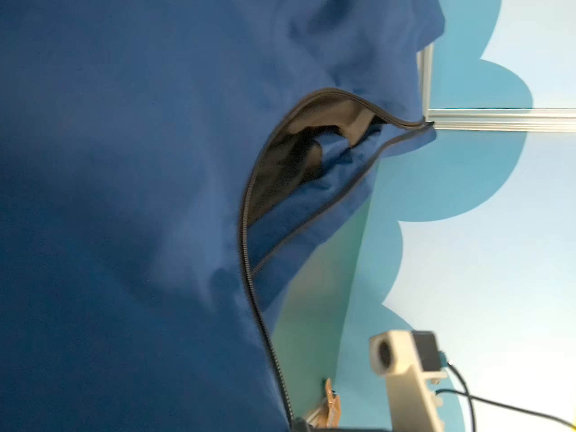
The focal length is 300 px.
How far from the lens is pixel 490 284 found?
64.7 cm

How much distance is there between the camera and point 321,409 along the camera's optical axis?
63.1 centimetres

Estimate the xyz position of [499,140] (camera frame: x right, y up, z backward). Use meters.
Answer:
(0.476, 0.154, -0.704)

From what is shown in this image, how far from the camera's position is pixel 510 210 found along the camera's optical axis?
2.177 feet

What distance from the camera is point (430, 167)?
753 mm

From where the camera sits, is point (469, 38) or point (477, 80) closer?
point (469, 38)

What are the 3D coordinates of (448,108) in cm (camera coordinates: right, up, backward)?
(38.2, 23.2, -75.0)

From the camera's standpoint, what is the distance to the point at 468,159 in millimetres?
723

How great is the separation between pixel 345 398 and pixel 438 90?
0.713 m

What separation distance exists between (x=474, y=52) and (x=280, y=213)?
576 mm

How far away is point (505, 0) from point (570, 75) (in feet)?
0.673

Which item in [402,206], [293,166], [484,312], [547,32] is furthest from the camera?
[402,206]

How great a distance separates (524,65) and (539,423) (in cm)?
64.5

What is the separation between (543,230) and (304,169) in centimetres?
62.4

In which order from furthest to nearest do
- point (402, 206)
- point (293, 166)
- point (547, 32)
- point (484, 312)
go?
point (402, 206), point (484, 312), point (547, 32), point (293, 166)

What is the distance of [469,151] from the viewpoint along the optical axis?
72.4cm

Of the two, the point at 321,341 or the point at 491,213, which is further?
the point at 491,213

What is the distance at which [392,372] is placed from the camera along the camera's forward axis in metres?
0.218

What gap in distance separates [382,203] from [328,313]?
1.066 ft

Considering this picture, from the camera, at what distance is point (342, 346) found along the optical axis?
0.742 metres

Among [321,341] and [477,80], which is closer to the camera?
[321,341]

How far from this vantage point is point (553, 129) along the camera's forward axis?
663 mm

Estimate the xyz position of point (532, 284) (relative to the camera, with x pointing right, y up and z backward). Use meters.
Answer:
(0.507, -0.135, -0.617)
